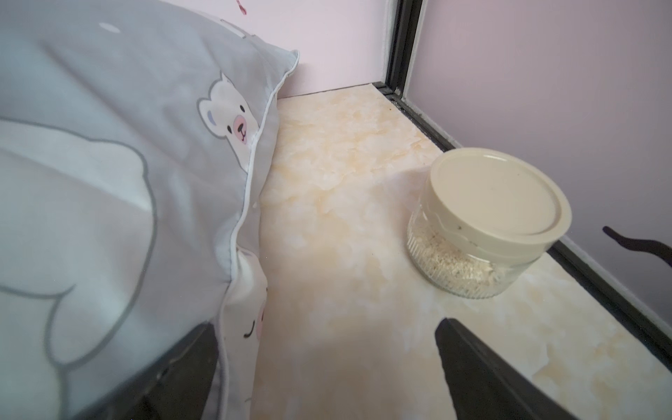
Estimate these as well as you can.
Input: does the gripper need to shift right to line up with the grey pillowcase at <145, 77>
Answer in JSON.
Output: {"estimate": false}
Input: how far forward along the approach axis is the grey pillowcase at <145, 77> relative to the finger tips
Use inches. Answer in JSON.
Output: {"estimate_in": 3.6}
